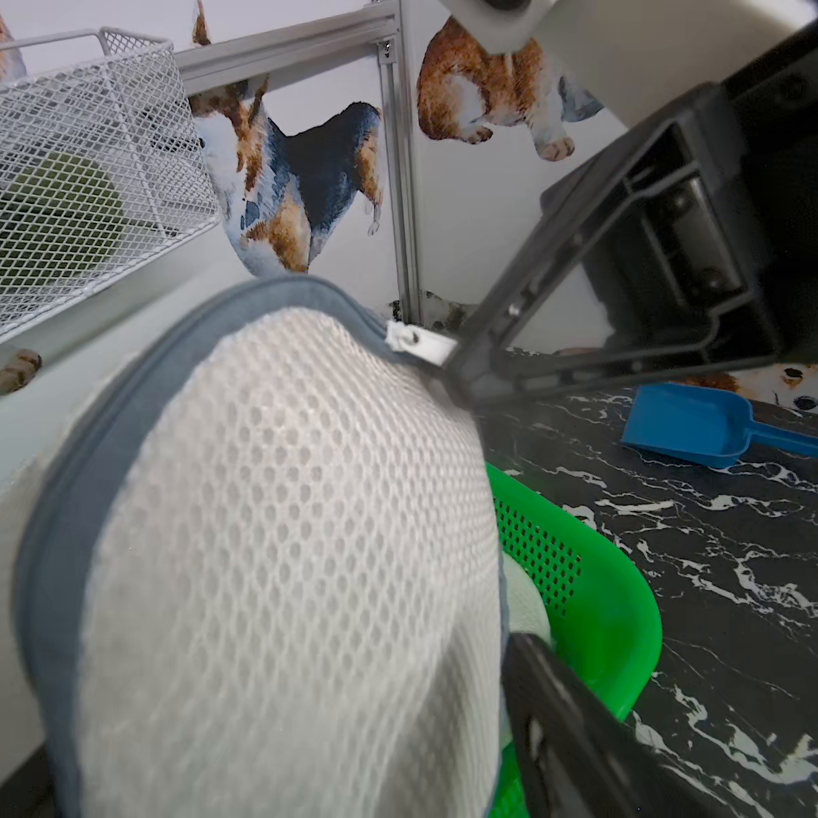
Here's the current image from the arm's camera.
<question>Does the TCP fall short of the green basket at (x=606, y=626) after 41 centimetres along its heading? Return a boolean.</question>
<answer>false</answer>
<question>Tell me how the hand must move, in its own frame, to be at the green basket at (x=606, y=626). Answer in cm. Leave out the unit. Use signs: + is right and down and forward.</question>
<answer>[19.5, 20.6, 17.0]</answer>
